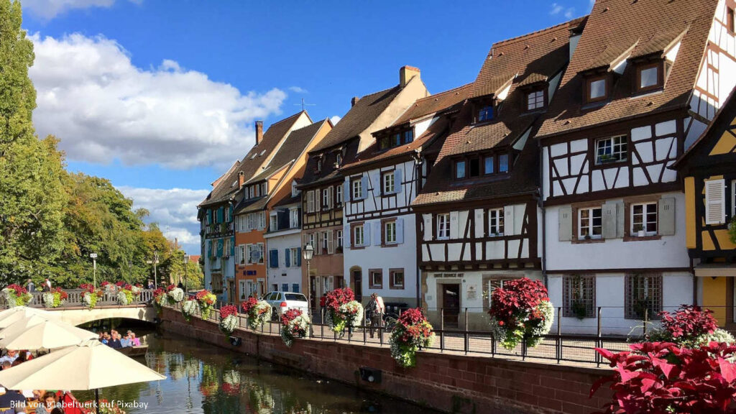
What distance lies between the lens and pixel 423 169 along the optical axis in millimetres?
29000

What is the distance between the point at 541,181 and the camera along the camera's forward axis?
2236 cm

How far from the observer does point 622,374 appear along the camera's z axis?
13.6 feet

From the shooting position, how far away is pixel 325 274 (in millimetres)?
36594

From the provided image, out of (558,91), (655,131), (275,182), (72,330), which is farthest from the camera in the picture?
(275,182)

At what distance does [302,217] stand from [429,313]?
798 inches

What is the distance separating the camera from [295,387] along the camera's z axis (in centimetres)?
2212

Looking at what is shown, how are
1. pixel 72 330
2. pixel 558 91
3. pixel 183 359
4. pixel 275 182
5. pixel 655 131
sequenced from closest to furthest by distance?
pixel 72 330, pixel 655 131, pixel 558 91, pixel 183 359, pixel 275 182

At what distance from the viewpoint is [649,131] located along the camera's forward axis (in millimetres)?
19547

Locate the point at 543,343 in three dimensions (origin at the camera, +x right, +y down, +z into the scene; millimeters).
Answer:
(4316, 3359, 15648)

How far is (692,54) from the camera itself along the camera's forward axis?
2020cm

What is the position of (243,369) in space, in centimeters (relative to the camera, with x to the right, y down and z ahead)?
(-516, 670, 2623)

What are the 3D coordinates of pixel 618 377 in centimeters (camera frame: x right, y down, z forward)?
(168, 114, 425)

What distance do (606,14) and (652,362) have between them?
23.4m

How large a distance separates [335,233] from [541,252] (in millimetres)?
15639

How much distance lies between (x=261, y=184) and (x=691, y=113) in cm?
3135

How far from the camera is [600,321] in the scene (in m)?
15.5

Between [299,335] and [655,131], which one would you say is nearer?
[655,131]

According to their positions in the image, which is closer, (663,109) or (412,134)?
(663,109)

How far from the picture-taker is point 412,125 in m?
30.1

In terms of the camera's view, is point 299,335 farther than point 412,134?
No

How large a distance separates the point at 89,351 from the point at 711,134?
16595 mm

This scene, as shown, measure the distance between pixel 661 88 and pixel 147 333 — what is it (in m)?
34.4
